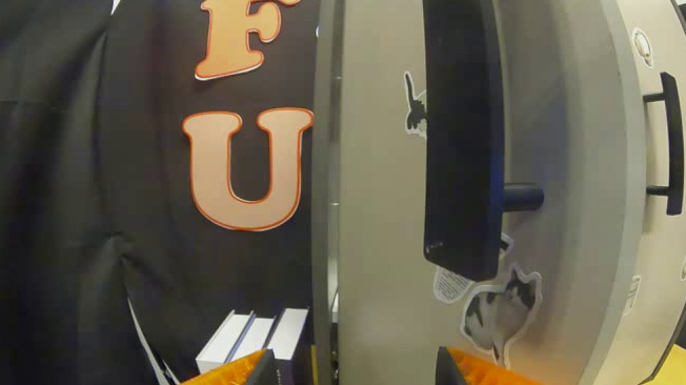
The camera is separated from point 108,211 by 0.736 m.
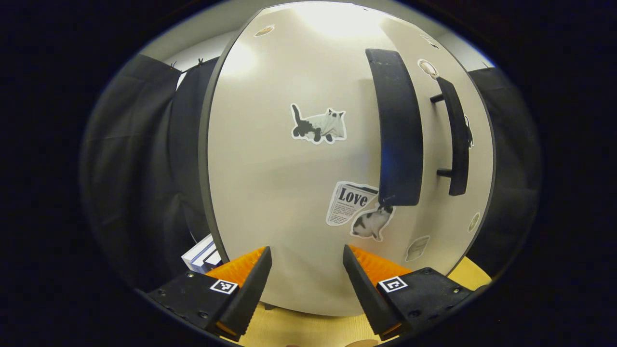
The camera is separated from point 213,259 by 0.256 m.
